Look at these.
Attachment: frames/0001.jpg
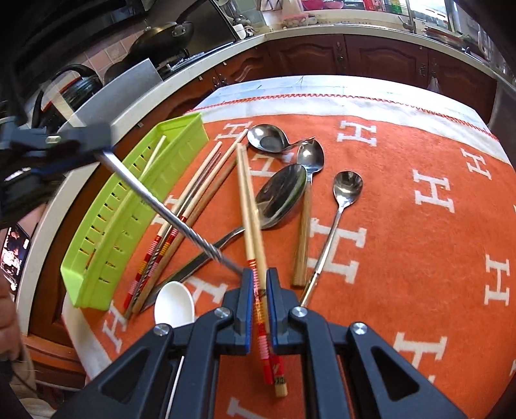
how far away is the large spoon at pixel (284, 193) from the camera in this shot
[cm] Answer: 15.3 cm
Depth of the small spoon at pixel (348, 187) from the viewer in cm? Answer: 15.1 cm
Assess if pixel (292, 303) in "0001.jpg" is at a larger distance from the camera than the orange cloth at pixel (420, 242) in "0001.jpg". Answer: no
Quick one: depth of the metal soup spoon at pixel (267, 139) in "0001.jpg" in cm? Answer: 21.9 cm
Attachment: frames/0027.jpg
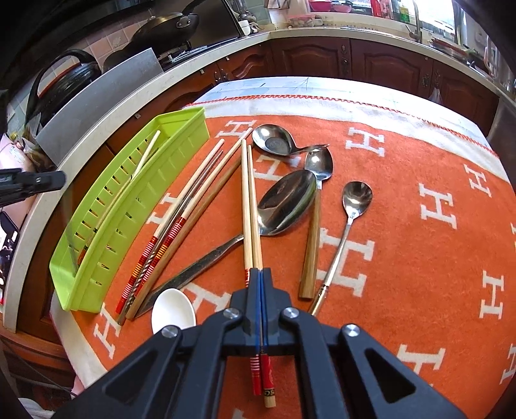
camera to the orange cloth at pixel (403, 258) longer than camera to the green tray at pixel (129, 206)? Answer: no
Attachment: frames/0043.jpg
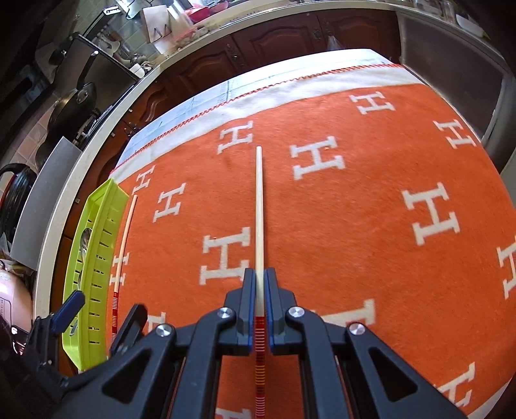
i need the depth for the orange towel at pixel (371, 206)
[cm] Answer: 13.1 cm
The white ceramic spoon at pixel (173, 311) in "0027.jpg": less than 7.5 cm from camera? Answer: no
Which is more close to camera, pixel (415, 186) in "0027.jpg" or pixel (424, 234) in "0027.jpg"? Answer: pixel (424, 234) in "0027.jpg"
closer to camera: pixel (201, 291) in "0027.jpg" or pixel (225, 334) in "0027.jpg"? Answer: pixel (225, 334) in "0027.jpg"
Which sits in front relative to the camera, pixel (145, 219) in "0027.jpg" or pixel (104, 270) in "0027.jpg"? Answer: pixel (104, 270) in "0027.jpg"
